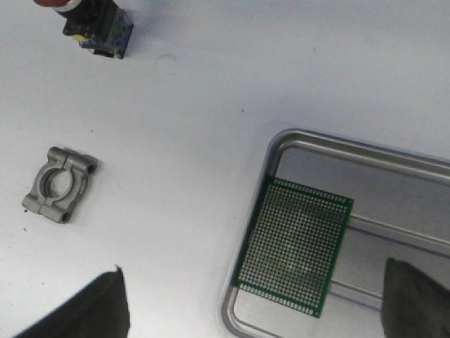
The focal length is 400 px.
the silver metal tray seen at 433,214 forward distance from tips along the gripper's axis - 14 centimeters
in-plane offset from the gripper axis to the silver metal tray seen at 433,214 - 11 centimeters right and 4 centimeters down
